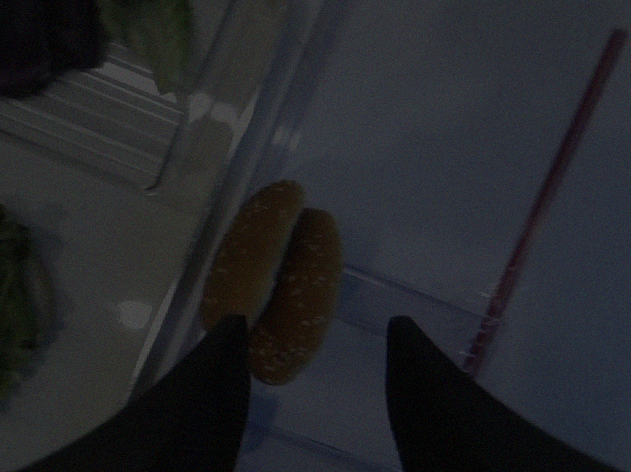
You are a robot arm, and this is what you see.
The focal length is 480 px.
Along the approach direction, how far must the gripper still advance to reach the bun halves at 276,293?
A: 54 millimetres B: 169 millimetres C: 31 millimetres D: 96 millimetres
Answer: D
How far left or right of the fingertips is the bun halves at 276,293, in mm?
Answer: left by 18 millimetres
